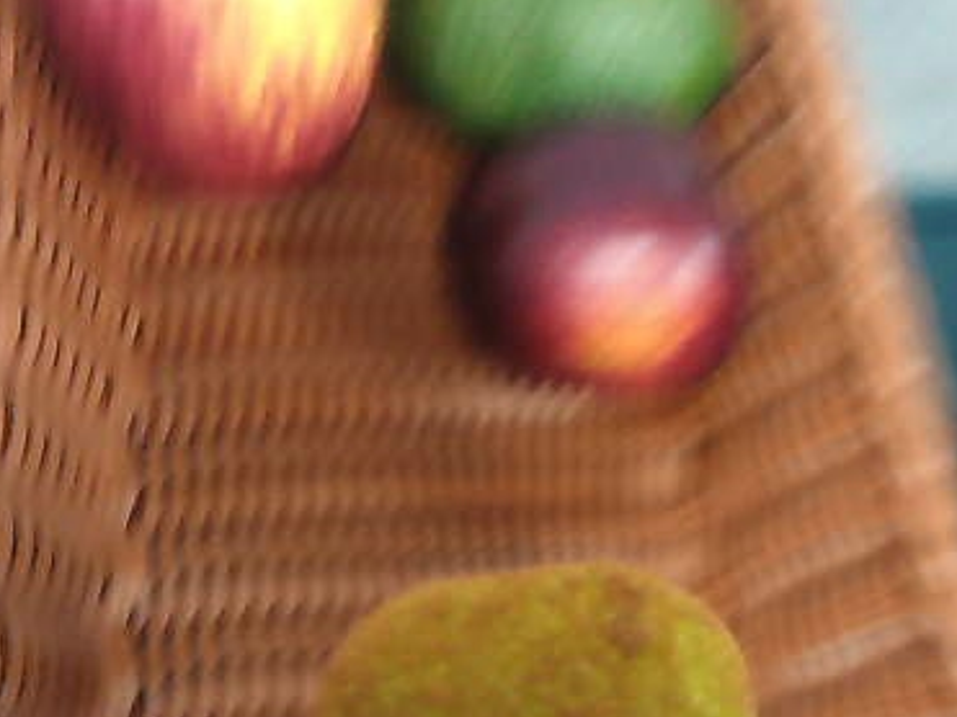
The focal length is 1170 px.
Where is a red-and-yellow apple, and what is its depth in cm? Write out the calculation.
Location: (217, 29)
Edge pixels: (60, 51), (377, 51)
Apparent span = 377 − 60 = 317 px
Physical span ≈ 6.3 cm
Depth = focal length × physical span ÷ apparent span = 1170 × 6.3 ÷ 317 = 23.3 cm
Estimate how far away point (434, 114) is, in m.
0.271
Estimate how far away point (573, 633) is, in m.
0.119
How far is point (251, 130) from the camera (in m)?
0.237
